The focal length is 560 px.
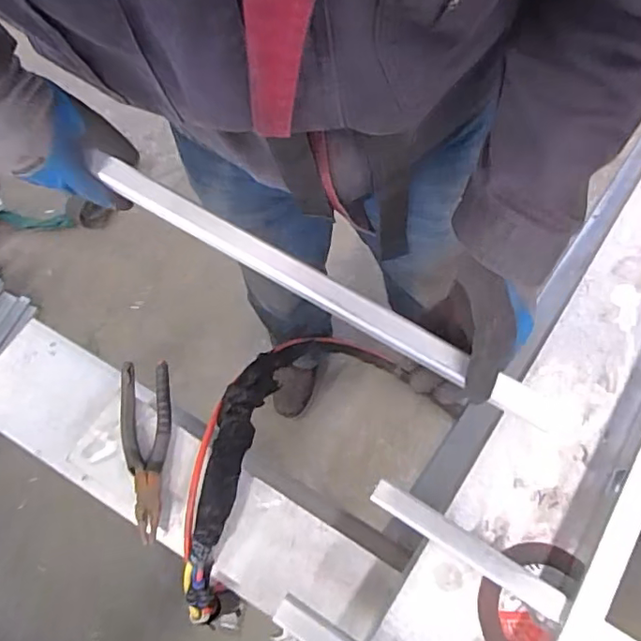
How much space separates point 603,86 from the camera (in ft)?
1.215

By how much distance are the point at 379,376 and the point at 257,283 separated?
1.854 ft

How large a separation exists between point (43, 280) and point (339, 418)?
0.857 meters

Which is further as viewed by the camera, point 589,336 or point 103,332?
point 103,332

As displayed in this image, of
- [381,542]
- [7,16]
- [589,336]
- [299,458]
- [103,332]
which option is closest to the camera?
[7,16]

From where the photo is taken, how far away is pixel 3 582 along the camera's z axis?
51.15 inches

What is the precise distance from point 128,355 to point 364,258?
0.761 m

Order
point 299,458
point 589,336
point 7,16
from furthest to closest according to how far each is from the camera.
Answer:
point 299,458 → point 589,336 → point 7,16

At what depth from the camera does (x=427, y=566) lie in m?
0.569

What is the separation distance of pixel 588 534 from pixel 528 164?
1.269 feet

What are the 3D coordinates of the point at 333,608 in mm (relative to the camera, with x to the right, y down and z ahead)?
(14, 301, 599)

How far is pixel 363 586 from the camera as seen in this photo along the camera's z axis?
24.04 inches

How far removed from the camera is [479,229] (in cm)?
45.3

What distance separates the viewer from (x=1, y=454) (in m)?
1.353

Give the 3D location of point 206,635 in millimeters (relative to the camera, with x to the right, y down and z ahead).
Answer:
(-246, 682, 1250)

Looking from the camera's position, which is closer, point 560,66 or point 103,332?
point 560,66

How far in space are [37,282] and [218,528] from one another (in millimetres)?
1112

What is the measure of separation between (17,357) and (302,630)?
21.90 inches

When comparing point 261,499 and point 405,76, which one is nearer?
point 405,76

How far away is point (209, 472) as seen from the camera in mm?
630

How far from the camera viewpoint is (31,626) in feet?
4.223

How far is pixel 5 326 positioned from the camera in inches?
55.70

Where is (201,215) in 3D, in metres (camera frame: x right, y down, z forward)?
(-0.109, -0.098, 0.508)
